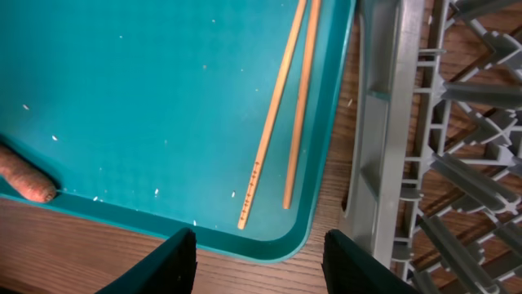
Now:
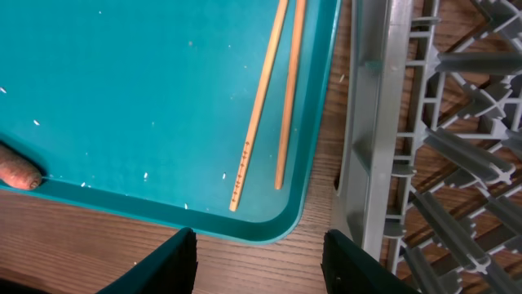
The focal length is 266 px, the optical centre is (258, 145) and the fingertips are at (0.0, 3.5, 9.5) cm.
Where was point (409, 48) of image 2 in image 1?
[416, 76]
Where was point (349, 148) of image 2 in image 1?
[357, 171]
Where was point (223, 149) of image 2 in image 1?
[232, 168]
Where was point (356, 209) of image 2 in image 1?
[364, 230]
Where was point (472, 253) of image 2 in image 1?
[480, 281]
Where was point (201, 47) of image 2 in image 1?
[214, 71]
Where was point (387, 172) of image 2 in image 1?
[395, 194]
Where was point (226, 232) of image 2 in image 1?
[233, 250]
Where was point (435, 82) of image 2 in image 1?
[441, 108]
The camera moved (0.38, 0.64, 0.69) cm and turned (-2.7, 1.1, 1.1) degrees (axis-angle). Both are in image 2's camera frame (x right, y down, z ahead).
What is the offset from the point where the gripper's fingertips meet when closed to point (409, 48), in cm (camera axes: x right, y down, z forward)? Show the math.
Same point in image 1: (416, 76)
Lens distortion: small
With the camera's turn undone = (416, 76) rotated by (2.7, -1.1, -1.1) degrees = (410, 60)
Parallax in y = 60 − 48 = 12 px
Pixels from centre = 60 − 145 = -85 px
Depth = (focal length × move down − pixels from centre × move ahead) / parallax = (266 × 0.64 − (-85) × 0.69) / 12 = (170.24 − (-58.65)) / 12 = 228.89 / 12 = 19.1 cm
Right of the camera ≈ 11.0 cm
Down from the camera ≈ -7.1 cm
Offset = (right, down, depth) − fingertips = (11.0, -7.1, 19.1) − (0.0, 3.5, 9.5) = (11.0, -10.6, 9.6) cm
Would the fingertips close on that exact spot? no
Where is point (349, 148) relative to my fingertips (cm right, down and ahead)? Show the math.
Same point in image 1: (357, 171)
Lens distortion: small
With the camera's turn undone = (357, 171) rotated by (2.7, -1.1, -1.1) degrees = (351, 156)
Parallax in y = 156 − 148 = 8 px, too small to triangulate
Depth ≈ 18.3 cm
Right of the camera = (x − centre x) × depth / focal length = (349 − 258) × 18.3 / 266 = 6.3 cm
Down from the camera = (y − centre y) × depth / focal length = (148 − 145) × 18.3 / 266 = 0.2 cm
Offset = (right, down, depth) − fingertips = (6.3, 0.2, 18.3) − (0.0, 3.5, 9.5) = (6.3, -3.3, 8.8) cm
Would the fingertips close on that exact spot? no
